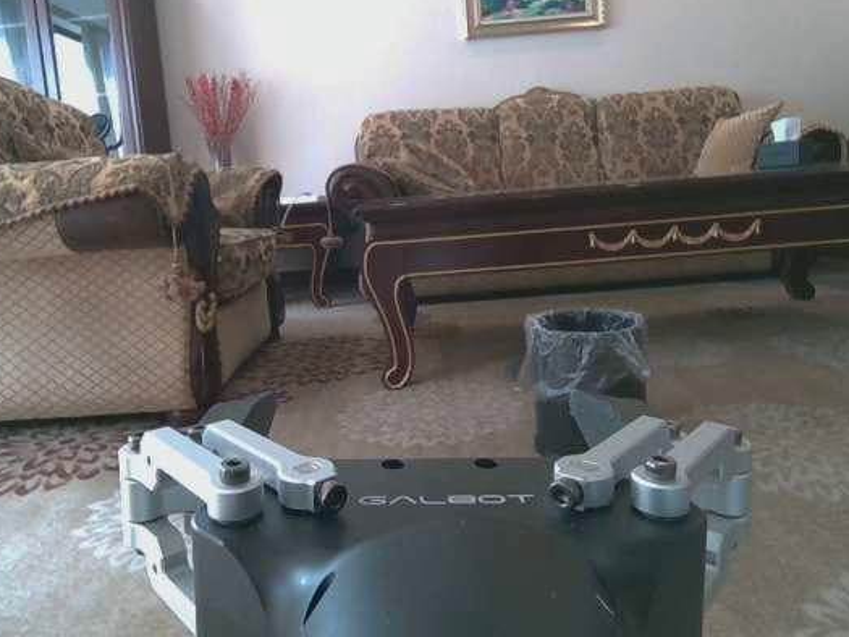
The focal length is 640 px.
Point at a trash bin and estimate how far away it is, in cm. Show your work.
Position in the image: (589, 350)
Edges: (528, 384), (647, 378)
Apparent size = sqrt((647 - 528)**2 + (384 - 378)**2) = 119 px
Real size ~ 21.6 cm
Distance from the camera = focal length * real size / apparent size = 640 * 21.6 / 119 = 116.2 cm
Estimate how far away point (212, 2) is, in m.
3.668
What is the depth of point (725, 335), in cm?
200.0
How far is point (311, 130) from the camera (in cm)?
373.8
